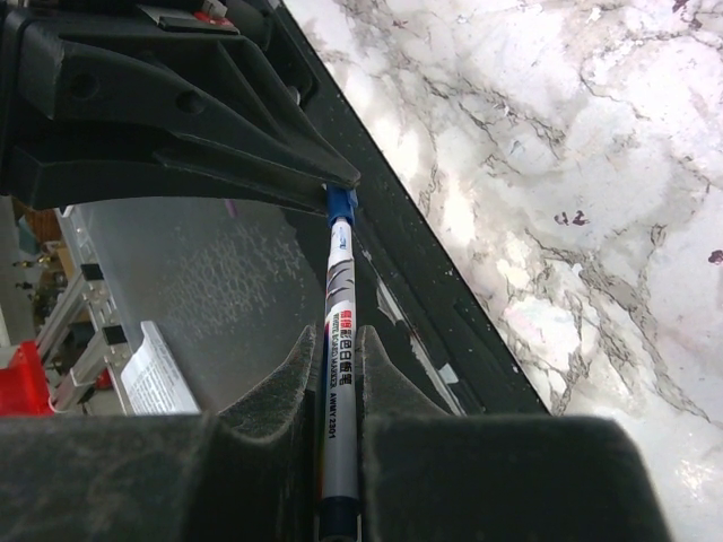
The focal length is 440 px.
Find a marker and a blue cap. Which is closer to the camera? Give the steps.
Marker: at (337, 339), depth ≈ 13.1 cm
Blue cap: at (342, 202), depth ≈ 19.2 cm
Comparison: 13.1 < 19.2
Closer: marker
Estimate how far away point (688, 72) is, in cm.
25.8
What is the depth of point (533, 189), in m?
0.313
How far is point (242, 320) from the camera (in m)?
0.504
